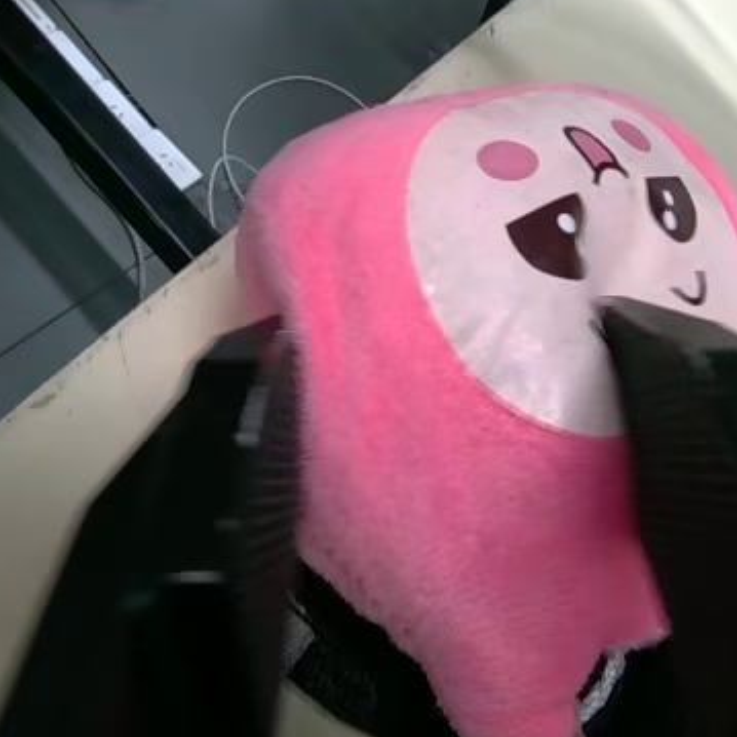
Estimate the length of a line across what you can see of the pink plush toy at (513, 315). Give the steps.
True size ≈ 8.0 cm
Edges: (468, 92), (586, 674)
Size in pixels = √((586 - 468)² + (674 - 92)²) = 594 px
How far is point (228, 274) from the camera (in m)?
0.13
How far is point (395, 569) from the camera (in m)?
0.09
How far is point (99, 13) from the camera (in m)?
1.02
